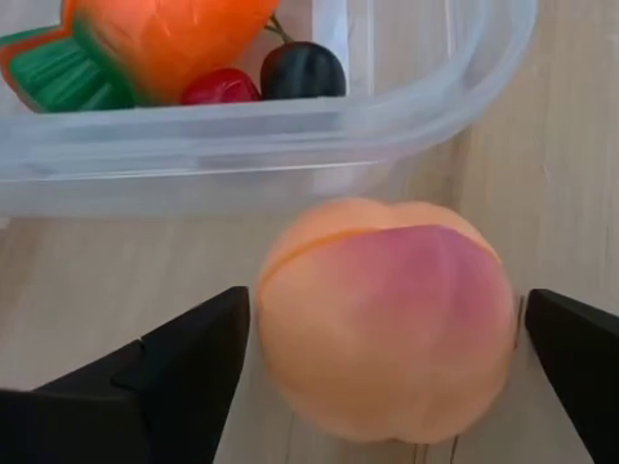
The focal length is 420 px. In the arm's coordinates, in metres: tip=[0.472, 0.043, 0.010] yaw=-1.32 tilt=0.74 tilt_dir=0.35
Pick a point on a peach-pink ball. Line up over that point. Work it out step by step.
Peach-pink ball: at (383, 328)
Going straight down, the gripper lands at: (386, 307)
Offset right in the image: about -0.001 m
Offset up in the image: about -0.010 m
Image right, in the arm's axes = (cos(yaw), sin(yaw)) = (cos(-1.32), sin(-1.32)) = (0.248, -0.969)
Image up, in the arm's axes = (-sin(yaw), cos(yaw)) = (0.969, 0.248)
Move = offset right * image right + offset up * image up = -0.001 * (0.248, -0.969) + (-0.010) * (0.969, 0.248) = (-0.010, -0.002) m
Target = tip + move = (0.472, 0.043) + (-0.010, -0.002) = (0.462, 0.041) m
Distance to move = sqrt((-0.010)^2 + (-0.002)^2) = 0.010 m
Lined up to begin with (within 0.02 m)? 0.010 < 0.02, so yes
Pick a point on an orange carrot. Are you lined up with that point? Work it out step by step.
Orange carrot: at (167, 38)
Going straight down, the gripper lands at: (386, 307)
Offset right in the image: about -0.053 m
Offset up in the image: about 0.062 m
Image right, in the arm's axes = (cos(yaw), sin(yaw)) = (cos(-1.32), sin(-1.32)) = (0.248, -0.969)
Image up, in the arm's axes = (-sin(yaw), cos(yaw)) = (0.969, 0.248)
Move = offset right * image right + offset up * image up = -0.053 * (0.248, -0.969) + 0.062 * (0.969, 0.248) = (0.047, 0.067) m
Target = tip + move = (0.472, 0.043) + (0.047, 0.067) = (0.519, 0.110) m
Distance to move = sqrt(0.047^2 + 0.067^2) = 0.082 m
Lined up (within 0.02 m)? 0.082 >= 0.02, so no
